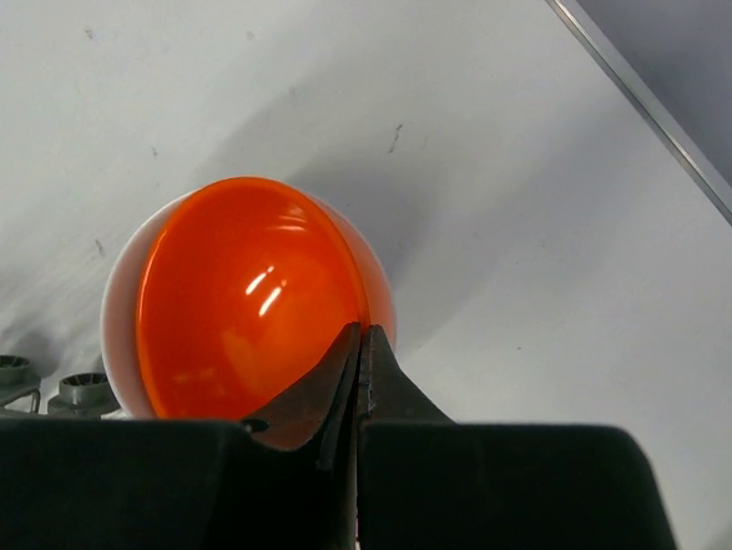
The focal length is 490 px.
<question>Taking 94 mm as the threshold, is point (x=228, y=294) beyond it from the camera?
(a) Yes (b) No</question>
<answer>(a) Yes</answer>
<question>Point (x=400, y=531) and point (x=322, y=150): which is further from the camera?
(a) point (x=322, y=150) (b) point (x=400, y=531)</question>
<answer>(a) point (x=322, y=150)</answer>
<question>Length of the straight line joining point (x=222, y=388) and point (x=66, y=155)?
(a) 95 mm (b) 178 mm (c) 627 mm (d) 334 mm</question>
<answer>(b) 178 mm</answer>
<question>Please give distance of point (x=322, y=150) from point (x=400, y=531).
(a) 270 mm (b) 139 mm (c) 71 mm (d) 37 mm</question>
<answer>(a) 270 mm</answer>
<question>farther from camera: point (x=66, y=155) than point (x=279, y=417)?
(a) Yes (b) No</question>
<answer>(a) Yes</answer>
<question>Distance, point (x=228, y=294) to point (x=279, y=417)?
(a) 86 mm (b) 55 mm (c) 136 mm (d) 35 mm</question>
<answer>(c) 136 mm</answer>
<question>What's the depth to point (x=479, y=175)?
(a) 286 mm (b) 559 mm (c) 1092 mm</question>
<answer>(a) 286 mm</answer>
